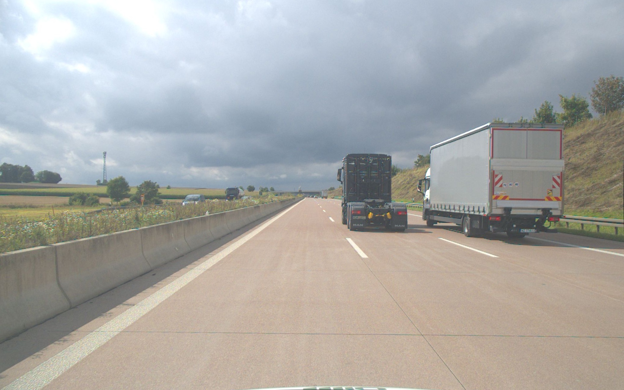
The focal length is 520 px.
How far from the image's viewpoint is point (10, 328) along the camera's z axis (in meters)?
5.46

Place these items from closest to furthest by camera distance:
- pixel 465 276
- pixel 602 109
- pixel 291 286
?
1. pixel 291 286
2. pixel 465 276
3. pixel 602 109

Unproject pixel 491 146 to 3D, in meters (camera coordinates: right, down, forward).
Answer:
(5.81, -1.43, 17.49)

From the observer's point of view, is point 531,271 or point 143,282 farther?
point 531,271

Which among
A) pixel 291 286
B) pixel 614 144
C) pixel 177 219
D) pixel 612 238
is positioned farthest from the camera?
pixel 614 144

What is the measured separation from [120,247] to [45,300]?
2.88 metres

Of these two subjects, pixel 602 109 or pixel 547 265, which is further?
pixel 602 109

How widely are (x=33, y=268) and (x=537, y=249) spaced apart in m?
13.5

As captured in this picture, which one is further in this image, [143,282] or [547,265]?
[547,265]

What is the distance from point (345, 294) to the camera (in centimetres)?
829

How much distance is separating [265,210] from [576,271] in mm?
29341

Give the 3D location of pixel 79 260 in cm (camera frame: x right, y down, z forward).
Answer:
(-341, 93, 750)

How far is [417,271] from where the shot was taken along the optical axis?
35.5 ft

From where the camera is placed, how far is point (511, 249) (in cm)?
1582

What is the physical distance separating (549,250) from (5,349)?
46.7ft

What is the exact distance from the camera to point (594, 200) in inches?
1261

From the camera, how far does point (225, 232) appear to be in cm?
1961

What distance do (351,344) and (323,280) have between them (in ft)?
13.3

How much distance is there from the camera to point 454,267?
37.8 ft

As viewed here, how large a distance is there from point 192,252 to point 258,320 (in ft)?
26.0

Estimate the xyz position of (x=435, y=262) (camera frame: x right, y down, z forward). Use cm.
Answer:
(278, 158, 1235)

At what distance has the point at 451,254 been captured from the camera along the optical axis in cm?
1405

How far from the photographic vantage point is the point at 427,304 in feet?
25.0
